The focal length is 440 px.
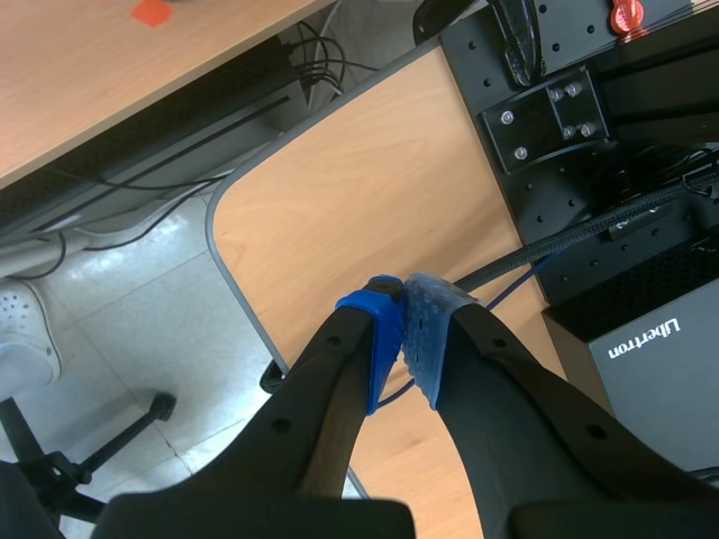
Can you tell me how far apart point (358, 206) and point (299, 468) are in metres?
0.33

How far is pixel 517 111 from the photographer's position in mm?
342

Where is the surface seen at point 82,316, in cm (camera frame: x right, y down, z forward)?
(-74.3, 10.2, 115.7)

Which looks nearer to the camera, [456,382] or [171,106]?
[456,382]

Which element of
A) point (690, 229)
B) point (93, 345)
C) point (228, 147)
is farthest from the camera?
point (93, 345)

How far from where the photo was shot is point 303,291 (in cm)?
39.8

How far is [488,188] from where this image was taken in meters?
0.38

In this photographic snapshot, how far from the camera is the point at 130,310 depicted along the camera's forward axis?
3.825ft

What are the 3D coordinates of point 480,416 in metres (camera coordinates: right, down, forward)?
(0.025, 0.029, 0.093)

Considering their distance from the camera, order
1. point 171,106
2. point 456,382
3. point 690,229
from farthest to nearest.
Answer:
point 171,106
point 690,229
point 456,382

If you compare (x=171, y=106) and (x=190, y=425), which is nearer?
(x=171, y=106)

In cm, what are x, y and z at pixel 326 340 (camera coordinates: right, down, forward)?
(-0.8, 1.3, 9.4)

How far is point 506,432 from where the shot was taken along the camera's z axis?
0.08 m

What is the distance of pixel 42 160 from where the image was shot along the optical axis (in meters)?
0.38

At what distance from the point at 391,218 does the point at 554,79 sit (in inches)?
6.39

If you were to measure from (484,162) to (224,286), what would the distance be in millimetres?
941

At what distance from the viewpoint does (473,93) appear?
0.35 m

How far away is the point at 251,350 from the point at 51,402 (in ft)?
1.87

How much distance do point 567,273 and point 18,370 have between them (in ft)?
4.09

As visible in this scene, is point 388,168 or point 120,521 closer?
point 120,521

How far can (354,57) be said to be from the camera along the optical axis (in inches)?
39.58

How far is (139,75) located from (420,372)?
36.0 centimetres

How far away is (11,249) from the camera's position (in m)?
0.96
